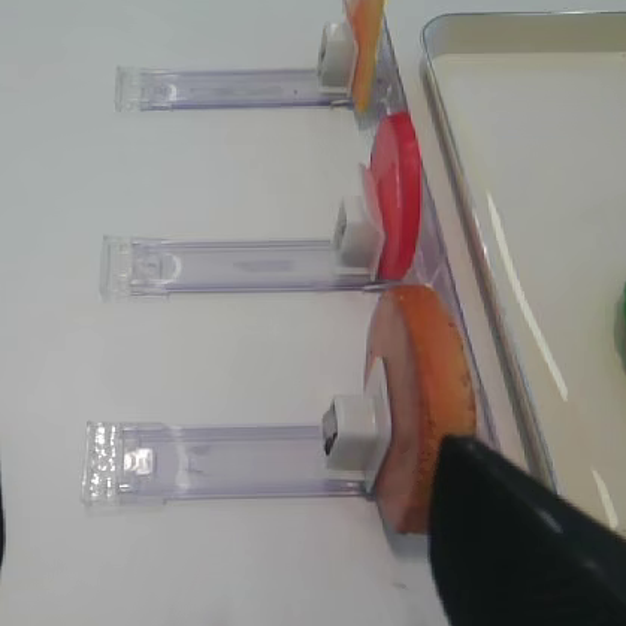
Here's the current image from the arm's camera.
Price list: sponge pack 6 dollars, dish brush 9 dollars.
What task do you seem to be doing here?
Handling the food-like slices held on the clear plastic rack beside a tray.
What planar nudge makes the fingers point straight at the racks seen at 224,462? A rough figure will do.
1 centimetre right, 13 centimetres down
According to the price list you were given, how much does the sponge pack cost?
6 dollars
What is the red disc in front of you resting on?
the clear plastic rack
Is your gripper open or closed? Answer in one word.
Open
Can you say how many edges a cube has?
12 edges
